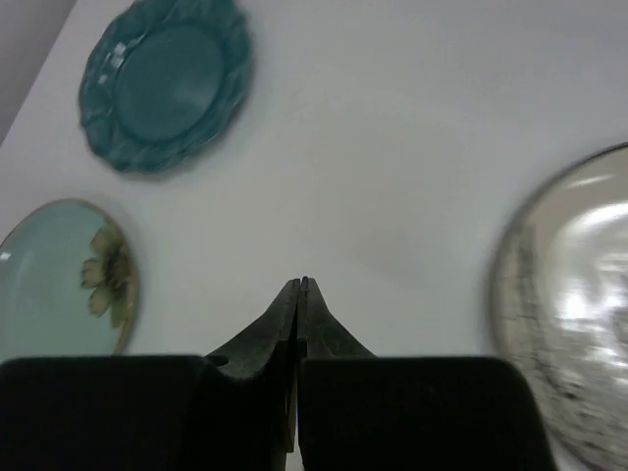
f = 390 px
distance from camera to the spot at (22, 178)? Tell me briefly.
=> The spot at (22, 178) sits 44.1 cm from the camera.
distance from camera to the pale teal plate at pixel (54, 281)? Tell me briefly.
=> The pale teal plate at pixel (54, 281) sits 38.9 cm from the camera.
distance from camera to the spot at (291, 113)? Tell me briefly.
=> The spot at (291, 113) sits 34.2 cm from the camera.
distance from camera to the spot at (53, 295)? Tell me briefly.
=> The spot at (53, 295) sits 38.6 cm from the camera.
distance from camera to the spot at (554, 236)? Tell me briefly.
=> The spot at (554, 236) sits 25.0 cm from the camera.
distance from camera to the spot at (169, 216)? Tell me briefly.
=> The spot at (169, 216) sits 36.2 cm from the camera.
